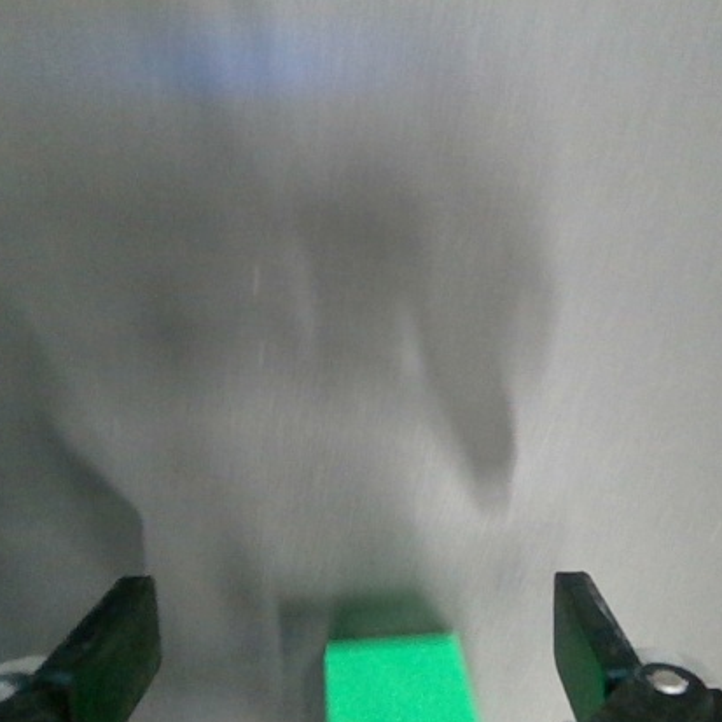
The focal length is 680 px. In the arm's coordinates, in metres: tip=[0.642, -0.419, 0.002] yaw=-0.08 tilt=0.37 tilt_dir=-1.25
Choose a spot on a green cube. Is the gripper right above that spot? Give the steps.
Green cube: pixel (401, 714)
Going straight down, the gripper lands at: (357, 618)
Error right in the picture ≈ 0.006 m
Error up in the picture ≈ -0.005 m
Picture right, in the arm's axes = (cos(yaw), sin(yaw)) = (cos(-0.08), sin(-0.08)) = (0.997, -0.080)
Picture up, in the arm's axes = (-sin(yaw), cos(yaw)) = (0.080, 0.997)
Move = error right × picture right + error up × picture up = 0.006 × (0.997, -0.080) + (-0.005) × (0.080, 0.997) = (0.006, -0.005) m
Goal = tip + move = (0.642, -0.419) + (0.006, -0.005) = (0.648, -0.424) m
Distance to move = √(0.006² + (-0.005)²) = 0.008 m
Lined up (within 0.02 m)? 0.008 < 0.02, so yes
